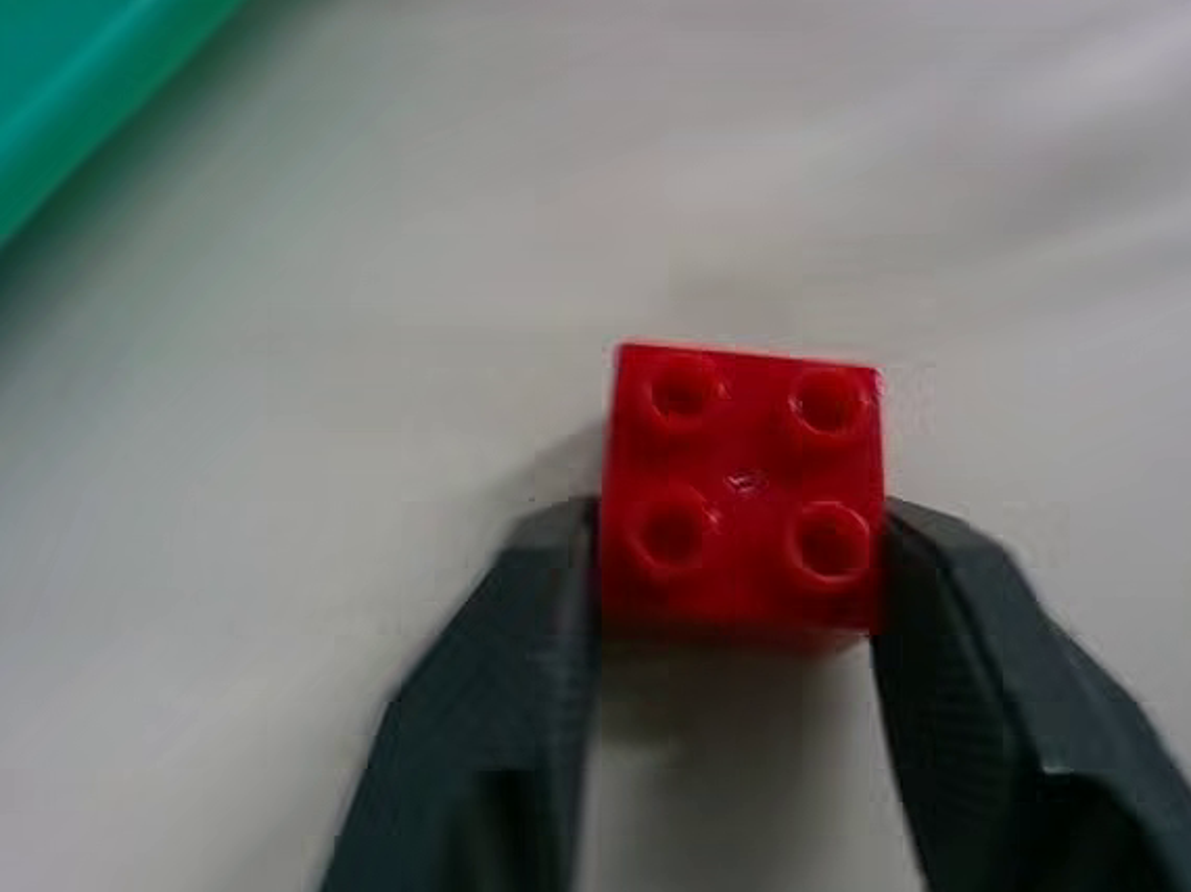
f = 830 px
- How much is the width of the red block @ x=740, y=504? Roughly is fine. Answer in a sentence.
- From the image, the width of the red block @ x=740, y=504 is estimated at 33 millimetres.
